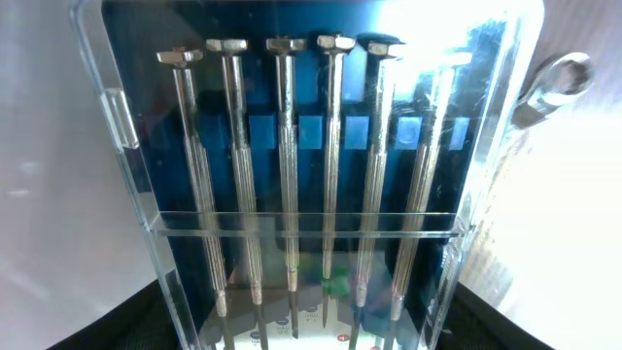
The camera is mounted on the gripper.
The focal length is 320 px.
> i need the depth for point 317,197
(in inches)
3 inches or so.
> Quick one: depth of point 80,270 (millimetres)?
Its depth is about 181 millimetres.
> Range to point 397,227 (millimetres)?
That's 78 millimetres.
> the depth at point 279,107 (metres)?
Close to 0.07 metres.
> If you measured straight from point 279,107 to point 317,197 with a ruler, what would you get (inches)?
Roughly 1 inch in a straight line.
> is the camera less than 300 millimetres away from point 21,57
Yes.
